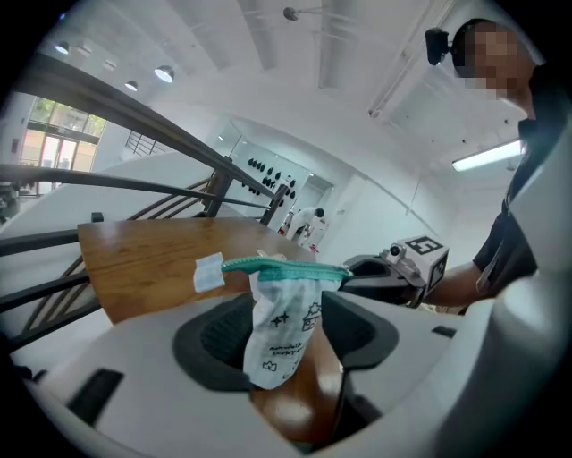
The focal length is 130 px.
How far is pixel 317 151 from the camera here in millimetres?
2375

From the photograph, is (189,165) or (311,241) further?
(311,241)

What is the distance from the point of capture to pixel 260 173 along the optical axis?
4.351 metres

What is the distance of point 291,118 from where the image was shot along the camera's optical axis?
2221mm

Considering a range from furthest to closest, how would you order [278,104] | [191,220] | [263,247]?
[278,104], [263,247], [191,220]

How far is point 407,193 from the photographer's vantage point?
2.078 meters

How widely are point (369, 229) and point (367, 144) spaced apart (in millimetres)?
1631

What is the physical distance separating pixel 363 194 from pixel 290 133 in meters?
1.769

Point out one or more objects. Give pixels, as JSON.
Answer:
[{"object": "pouch", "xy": [281, 332]}, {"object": "teal zipper", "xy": [286, 266]}]

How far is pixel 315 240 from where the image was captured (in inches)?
133.14

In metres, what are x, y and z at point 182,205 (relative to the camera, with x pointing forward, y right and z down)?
(2.102, -1.920, -0.394)

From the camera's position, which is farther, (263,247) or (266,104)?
(266,104)

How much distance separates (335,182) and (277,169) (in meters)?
1.948

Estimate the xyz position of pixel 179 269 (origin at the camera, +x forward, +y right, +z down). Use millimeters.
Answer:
(235, -230, 92)

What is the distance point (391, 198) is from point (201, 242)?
2.956 metres

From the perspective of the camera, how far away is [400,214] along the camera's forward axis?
2.160 m

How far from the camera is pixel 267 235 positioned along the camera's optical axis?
0.825m

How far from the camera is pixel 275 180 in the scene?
4.321m
